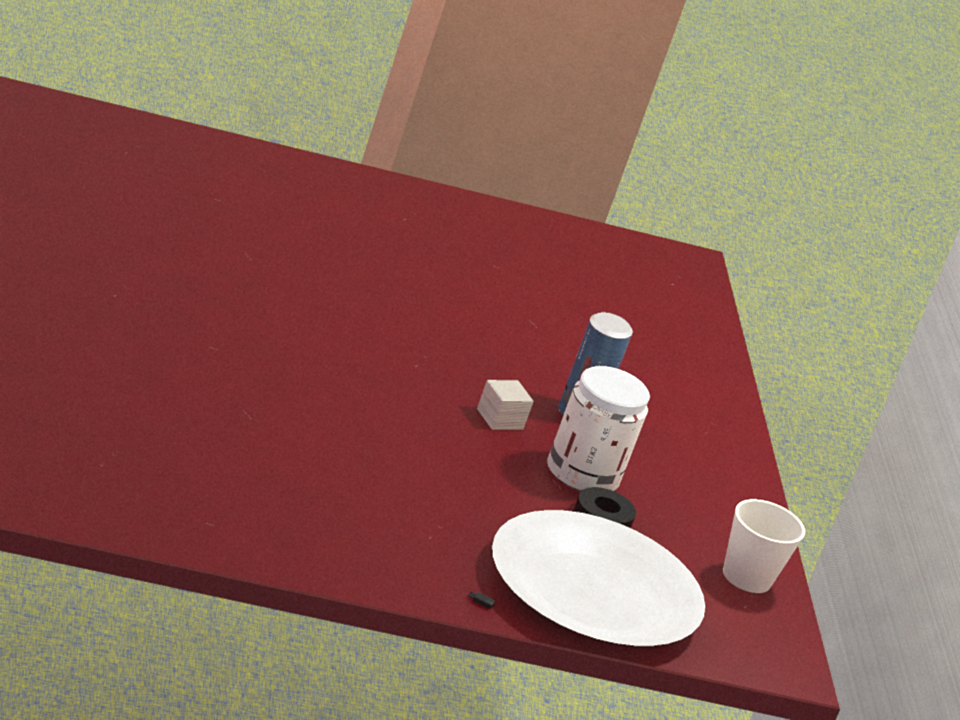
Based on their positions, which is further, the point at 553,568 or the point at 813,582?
the point at 813,582

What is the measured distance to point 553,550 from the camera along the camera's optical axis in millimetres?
3580

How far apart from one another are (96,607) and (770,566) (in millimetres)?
1363

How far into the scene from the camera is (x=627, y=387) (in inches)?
145.43

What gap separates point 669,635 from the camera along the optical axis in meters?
3.476

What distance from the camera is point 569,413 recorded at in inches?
145.41

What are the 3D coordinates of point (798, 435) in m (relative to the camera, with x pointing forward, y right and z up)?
(5.731, 0.571, -0.135)

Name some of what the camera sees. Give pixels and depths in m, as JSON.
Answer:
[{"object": "jar", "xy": [599, 429], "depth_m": 3.669}]

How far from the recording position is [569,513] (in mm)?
3621

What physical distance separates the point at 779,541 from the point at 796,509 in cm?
191.9

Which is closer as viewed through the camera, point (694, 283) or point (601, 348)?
point (601, 348)

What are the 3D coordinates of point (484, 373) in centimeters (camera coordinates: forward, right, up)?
(388.8, 0.5, -1.6)

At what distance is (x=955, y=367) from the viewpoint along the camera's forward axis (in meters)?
4.284

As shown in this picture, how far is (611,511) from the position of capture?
12.112ft

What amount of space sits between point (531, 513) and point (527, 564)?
0.080m

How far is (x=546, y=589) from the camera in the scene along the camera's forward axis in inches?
138.16

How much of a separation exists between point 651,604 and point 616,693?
1.332 meters

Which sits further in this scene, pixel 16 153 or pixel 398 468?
pixel 16 153
